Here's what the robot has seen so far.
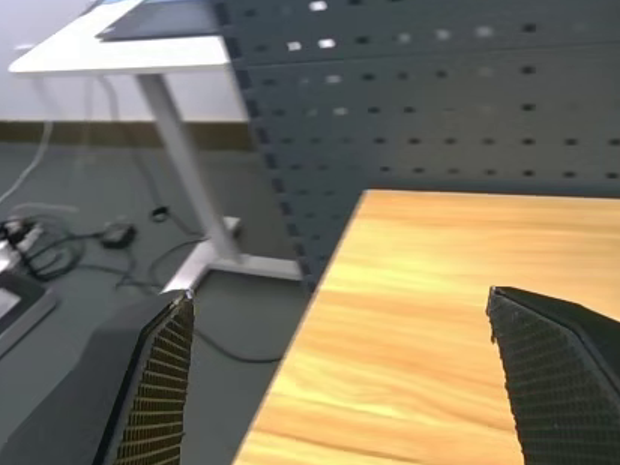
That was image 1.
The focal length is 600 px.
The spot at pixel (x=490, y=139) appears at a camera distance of 452 mm.
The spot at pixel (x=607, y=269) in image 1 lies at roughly 368 mm from the camera.
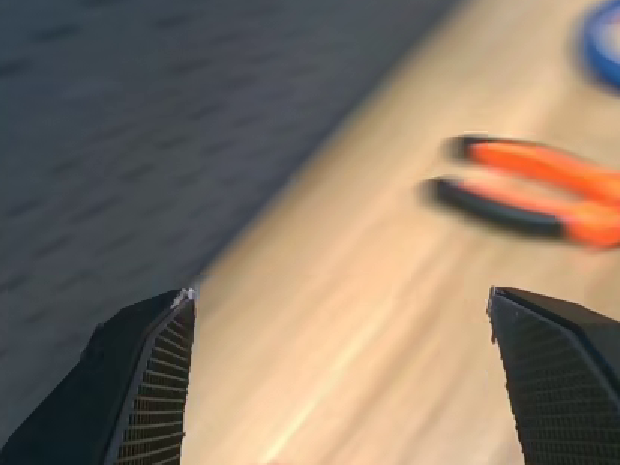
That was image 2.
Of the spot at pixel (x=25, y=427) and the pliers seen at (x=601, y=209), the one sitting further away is the pliers seen at (x=601, y=209).
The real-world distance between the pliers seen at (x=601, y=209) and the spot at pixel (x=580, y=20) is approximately 205 mm.
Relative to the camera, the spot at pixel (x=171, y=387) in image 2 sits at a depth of 84 mm.
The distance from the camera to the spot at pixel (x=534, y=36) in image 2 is 450 mm.
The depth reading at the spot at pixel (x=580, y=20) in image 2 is 454 mm.
